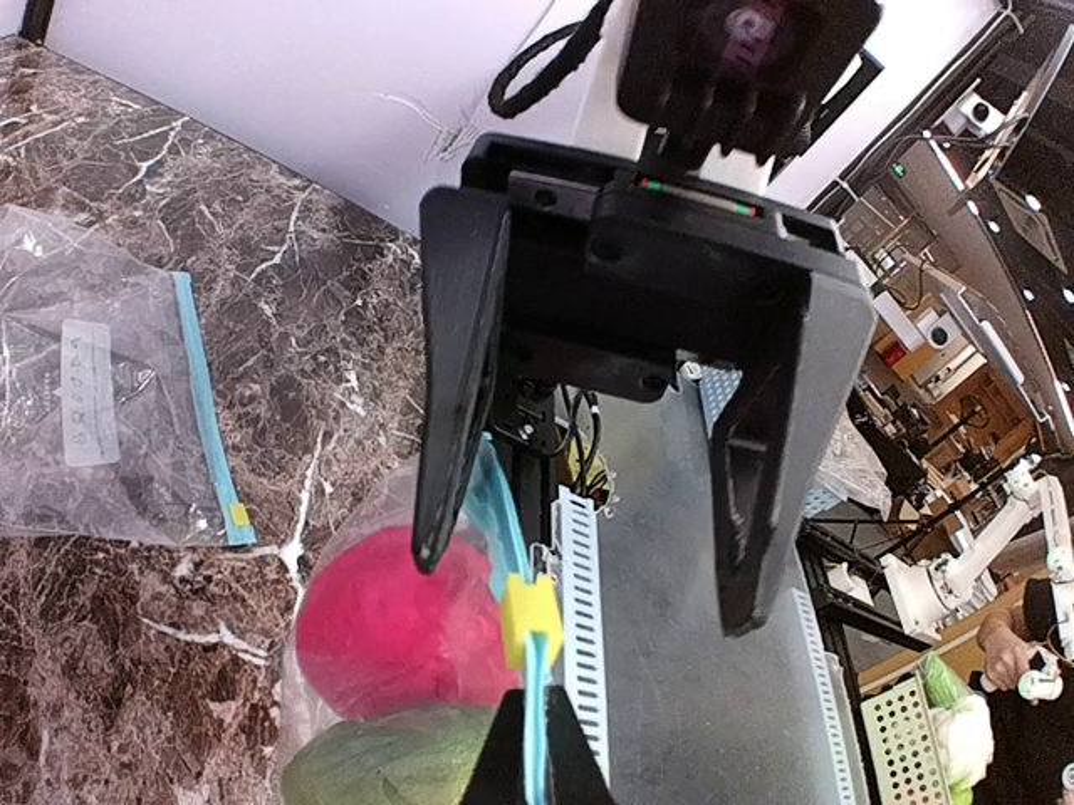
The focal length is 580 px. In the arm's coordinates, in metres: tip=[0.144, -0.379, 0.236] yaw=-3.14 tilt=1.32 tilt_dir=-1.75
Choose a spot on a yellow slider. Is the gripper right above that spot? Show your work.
Yellow slider: at (532, 621)
Spot straight below the gripper: (446, 746)
Offset right in the picture ≈ -0.008 m (measured in the arm's xy plane; from this camera angle, the point appears right of the landing spot)
Offset up in the picture ≈ 0.013 m
Picture right, in the arm's axes = (cos(yaw), sin(yaw)) = (cos(-3.14), sin(-3.14)) = (-1.000, -0.002)
Picture up, in the arm's axes = (-sin(yaw), cos(yaw)) = (0.002, -1.000)
Move = offset right × picture right + offset up × picture up = -0.008 × (-1.000, -0.002) + 0.013 × (0.002, -1.000) = (0.008, -0.013) m
Target = tip + move = (0.144, -0.379) + (0.008, -0.013) = (0.152, -0.392) m
Distance to move = √(0.008² + (-0.013)²) = 0.015 m
Lined up (within 0.02 m)? 0.015 < 0.02, so yes
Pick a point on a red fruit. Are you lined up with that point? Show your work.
Red fruit: at (395, 621)
Spot straight below the gripper: (446, 746)
Offset right in the picture ≈ -0.008 m
Offset up in the picture ≈ 0.038 m
Picture right, in the arm's axes = (cos(yaw), sin(yaw)) = (cos(-3.14), sin(-3.14)) = (-1.000, -0.002)
Picture up, in the arm's axes = (-sin(yaw), cos(yaw)) = (0.002, -1.000)
Move = offset right × picture right + offset up × picture up = -0.008 × (-1.000, -0.002) + 0.038 × (0.002, -1.000) = (0.008, -0.038) m
Target = tip + move = (0.144, -0.379) + (0.008, -0.038) = (0.152, -0.417) m
Distance to move = √(0.008² + (-0.038)²) = 0.039 m
Lined up (within 0.02 m)? 0.039 ≥ 0.02, so no
